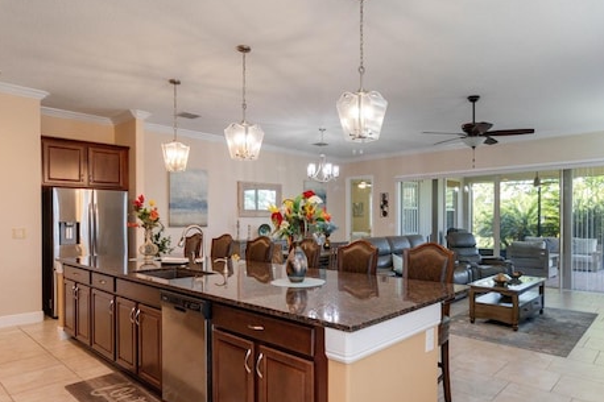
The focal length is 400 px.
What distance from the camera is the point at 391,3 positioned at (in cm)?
289

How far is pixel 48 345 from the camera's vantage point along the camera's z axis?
4.36 metres

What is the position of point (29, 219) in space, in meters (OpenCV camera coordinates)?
(-3.33, 0.26, 5.40)

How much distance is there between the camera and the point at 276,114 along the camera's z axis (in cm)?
606

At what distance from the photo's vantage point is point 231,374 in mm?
2222

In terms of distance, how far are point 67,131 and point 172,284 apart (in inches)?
186

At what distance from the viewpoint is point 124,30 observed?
3.60 meters

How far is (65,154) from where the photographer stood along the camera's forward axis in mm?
5964

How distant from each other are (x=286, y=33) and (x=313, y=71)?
2.88 feet

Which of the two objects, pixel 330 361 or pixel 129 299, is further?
pixel 129 299

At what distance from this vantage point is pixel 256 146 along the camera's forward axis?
390cm

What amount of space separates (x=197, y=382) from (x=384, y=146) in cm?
680

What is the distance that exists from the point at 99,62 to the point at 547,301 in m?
6.74

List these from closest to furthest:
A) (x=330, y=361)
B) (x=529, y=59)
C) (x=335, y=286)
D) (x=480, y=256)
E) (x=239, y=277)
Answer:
(x=330, y=361), (x=335, y=286), (x=239, y=277), (x=529, y=59), (x=480, y=256)

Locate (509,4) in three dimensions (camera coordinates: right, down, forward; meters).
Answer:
(1.49, -1.39, 2.81)

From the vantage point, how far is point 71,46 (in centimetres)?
400

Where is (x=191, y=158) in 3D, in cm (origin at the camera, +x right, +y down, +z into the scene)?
(-190, -72, 744)

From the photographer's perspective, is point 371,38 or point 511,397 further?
point 371,38

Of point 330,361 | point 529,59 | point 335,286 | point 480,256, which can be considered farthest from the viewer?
point 480,256

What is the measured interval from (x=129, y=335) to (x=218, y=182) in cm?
476

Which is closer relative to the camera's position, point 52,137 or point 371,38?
point 371,38

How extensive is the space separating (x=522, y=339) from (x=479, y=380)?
1.33 meters

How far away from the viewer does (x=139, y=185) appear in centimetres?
628
